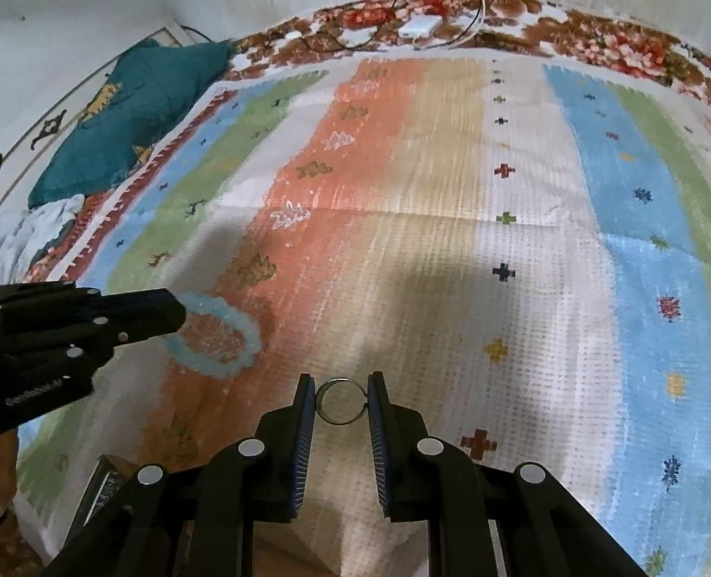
<question>How far does the spot at pixel (x=181, y=399) lie from the point of view of this shot?</question>
<answer>roughly 21.8 cm</answer>
<question>Need depth of the spot at pixel (x=405, y=458) from the camera.</question>
<answer>roughly 7.5 cm</answer>
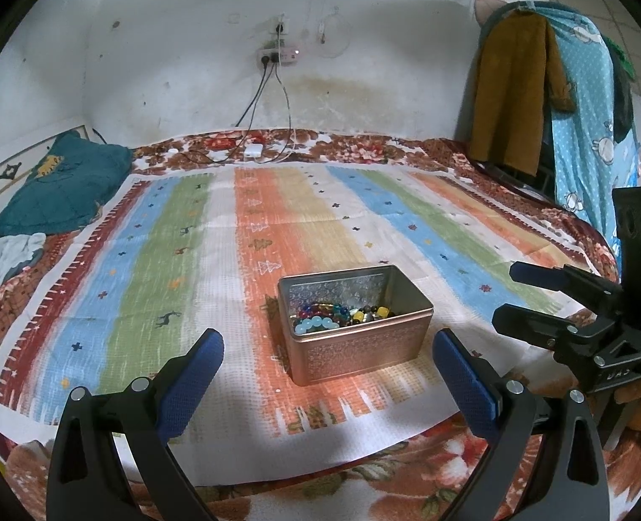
<question>How far does the spot at pixel (x=291, y=120) lie from the point of view of this shot?</question>
<answer>roughly 110.2 cm</answer>
<question>Need depth of the spot at pixel (x=499, y=102) from the camera.</question>
<answer>roughly 95.7 cm</answer>
